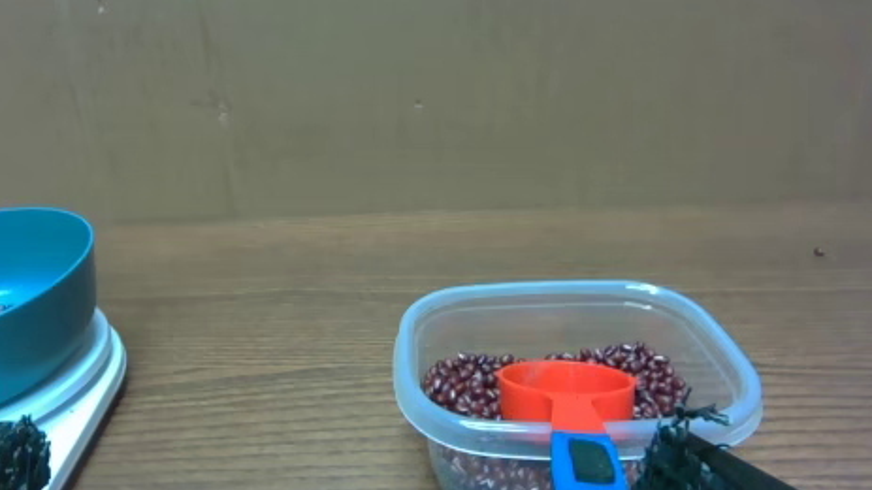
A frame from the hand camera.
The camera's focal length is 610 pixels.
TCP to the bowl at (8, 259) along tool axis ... 0.309 m
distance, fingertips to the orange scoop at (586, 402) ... 0.198 m
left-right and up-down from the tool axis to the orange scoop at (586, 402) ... right by 0.101 m, then down by 0.104 m
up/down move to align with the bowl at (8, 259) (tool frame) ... down by 0.125 m
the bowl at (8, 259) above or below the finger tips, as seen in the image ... above
